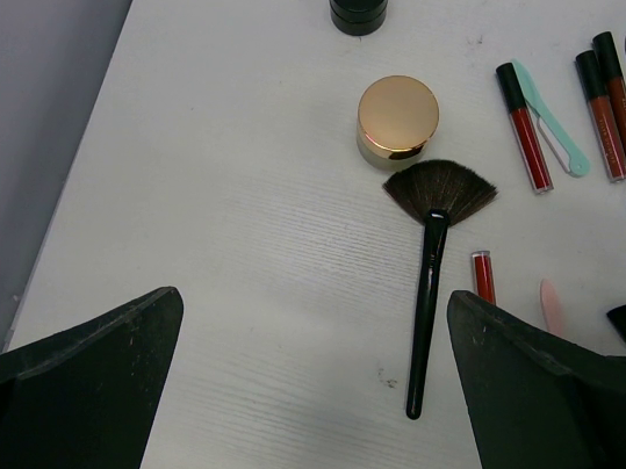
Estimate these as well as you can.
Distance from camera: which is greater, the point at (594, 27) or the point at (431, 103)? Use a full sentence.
Out of the point at (594, 27) and the point at (431, 103), the one further from the camera is the point at (594, 27).
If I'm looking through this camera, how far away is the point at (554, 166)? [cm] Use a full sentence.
The point at (554, 166) appears at a camera distance of 33.6 cm.
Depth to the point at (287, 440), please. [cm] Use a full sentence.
The camera sees the point at (287, 440) at a depth of 31.8 cm.
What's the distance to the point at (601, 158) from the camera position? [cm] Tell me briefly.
The depth of the point at (601, 158) is 33.4 cm.
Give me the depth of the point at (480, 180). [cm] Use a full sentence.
In camera coordinates, the point at (480, 180) has a depth of 33.4 cm.
